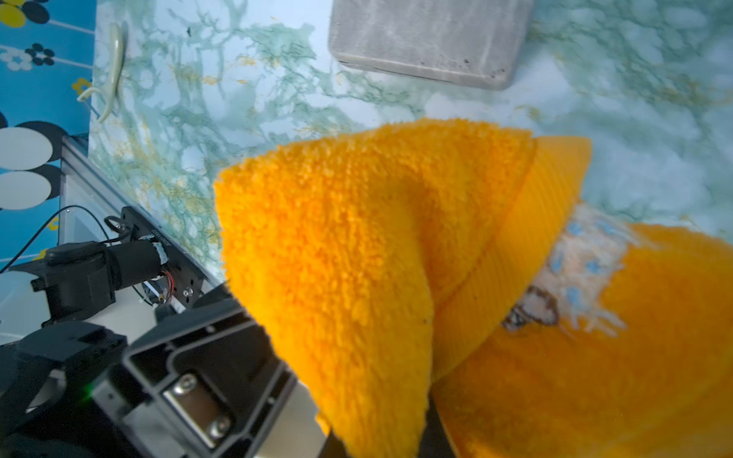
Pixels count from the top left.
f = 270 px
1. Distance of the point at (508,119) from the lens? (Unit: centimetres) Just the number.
22.1
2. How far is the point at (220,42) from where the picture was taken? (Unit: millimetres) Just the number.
332
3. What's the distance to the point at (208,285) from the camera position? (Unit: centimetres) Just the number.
42.5
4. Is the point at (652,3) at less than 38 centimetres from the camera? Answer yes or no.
Yes.
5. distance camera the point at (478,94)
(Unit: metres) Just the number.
0.226
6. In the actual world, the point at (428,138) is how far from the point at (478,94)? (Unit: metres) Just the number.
0.197
